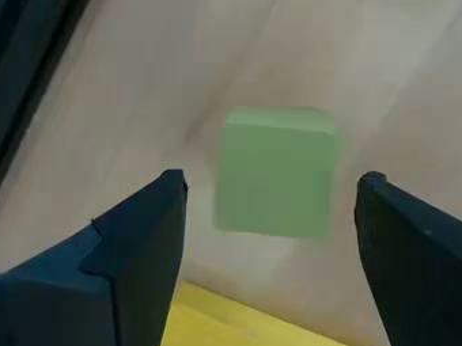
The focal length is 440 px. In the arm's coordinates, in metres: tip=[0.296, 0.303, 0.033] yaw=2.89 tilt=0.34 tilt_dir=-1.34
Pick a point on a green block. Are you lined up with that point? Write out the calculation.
Green block: at (277, 143)
Where the gripper would land: (272, 185)
Offset right in the image ~ 0.002 m
Offset up in the image ~ 0.011 m
Image right, in the arm's axes = (cos(yaw), sin(yaw)) = (cos(2.89), sin(2.89)) = (-0.969, 0.249)
Image up, in the arm's axes = (-sin(yaw), cos(yaw)) = (-0.249, -0.969)
Move = offset right * image right + offset up * image up = 0.002 * (-0.969, 0.249) + 0.011 * (-0.249, -0.969) = (-0.005, -0.010) m
Target = tip + move = (0.296, 0.303) + (-0.005, -0.010) = (0.291, 0.293) m
Length of the move = sqrt((-0.005)**2 + (-0.010)**2) = 0.011 m
Lined up (within 0.02 m)? 0.011 < 0.02, so yes
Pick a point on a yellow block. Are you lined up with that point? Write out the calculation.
Yellow block: at (215, 327)
Where the gripper would land: (272, 185)
Offset right in the image ~ -0.020 m
Offset up in the image ~ -0.053 m
Image right, in the arm's axes = (cos(yaw), sin(yaw)) = (cos(2.89), sin(2.89)) = (-0.969, 0.249)
Image up, in the arm's axes = (-sin(yaw), cos(yaw)) = (-0.249, -0.969)
Move = offset right * image right + offset up * image up = -0.020 * (-0.969, 0.249) + (-0.053) * (-0.249, -0.969) = (0.033, 0.046) m
Target = tip + move = (0.296, 0.303) + (0.033, 0.046) = (0.329, 0.349) m
Length of the move = sqrt(0.033**2 + 0.046**2) = 0.057 m
Lined up (within 0.02 m)? 0.057 >= 0.02, so no
